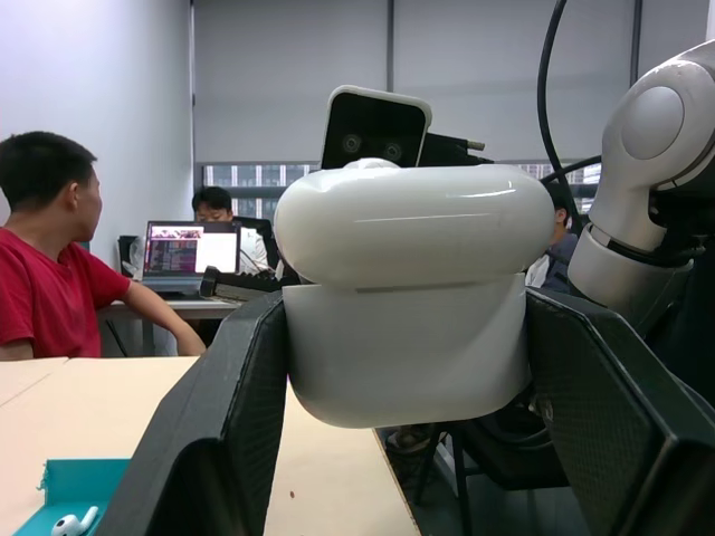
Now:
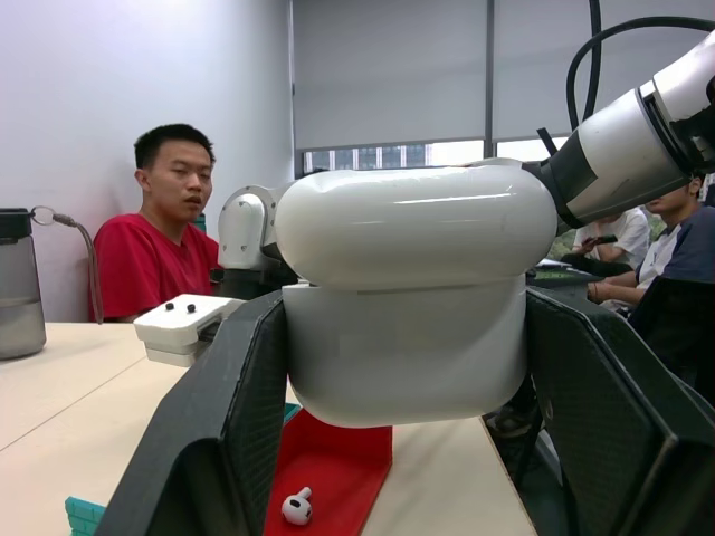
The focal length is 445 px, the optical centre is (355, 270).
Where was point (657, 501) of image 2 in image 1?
on the gripper
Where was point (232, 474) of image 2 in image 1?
on the gripper
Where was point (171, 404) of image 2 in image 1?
on the gripper
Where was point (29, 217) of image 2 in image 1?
out of view
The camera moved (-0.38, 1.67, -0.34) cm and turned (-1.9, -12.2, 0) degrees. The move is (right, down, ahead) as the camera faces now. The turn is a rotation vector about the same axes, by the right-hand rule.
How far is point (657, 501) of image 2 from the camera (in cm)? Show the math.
Match in image 1: it moves with the camera, so can't triangulate
Depth ≈ 6.1 cm
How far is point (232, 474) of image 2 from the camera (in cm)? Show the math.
Match in image 1: it moves with the camera, so can't triangulate
Depth ≈ 6.1 cm
